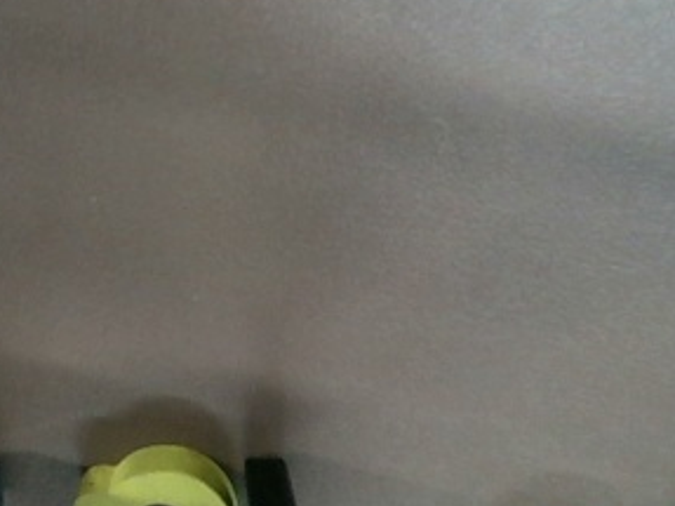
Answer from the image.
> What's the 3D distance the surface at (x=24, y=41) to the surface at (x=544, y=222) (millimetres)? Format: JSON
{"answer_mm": 84}
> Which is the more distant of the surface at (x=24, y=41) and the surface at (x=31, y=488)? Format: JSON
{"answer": "surface at (x=31, y=488)"}
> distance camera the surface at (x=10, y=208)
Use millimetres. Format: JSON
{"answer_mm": 136}
